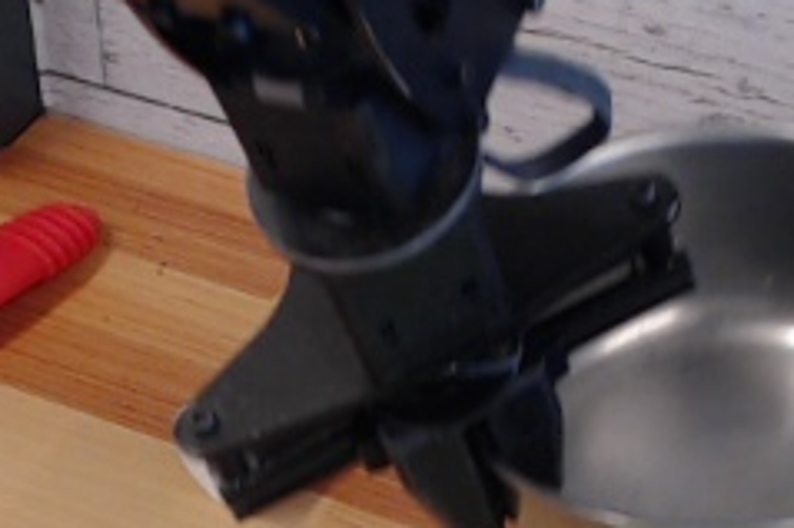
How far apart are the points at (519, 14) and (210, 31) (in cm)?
5.0
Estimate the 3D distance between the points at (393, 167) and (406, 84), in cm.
2.3
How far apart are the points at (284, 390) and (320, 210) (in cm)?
5.0
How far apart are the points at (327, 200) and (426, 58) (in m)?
0.039
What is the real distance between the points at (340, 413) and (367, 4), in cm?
12.5
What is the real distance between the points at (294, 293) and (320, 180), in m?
0.061
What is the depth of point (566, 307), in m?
0.389
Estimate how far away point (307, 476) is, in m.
0.395
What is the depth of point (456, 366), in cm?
36.9
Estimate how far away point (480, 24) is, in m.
0.313
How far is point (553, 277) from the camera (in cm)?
37.1
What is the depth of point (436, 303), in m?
0.357
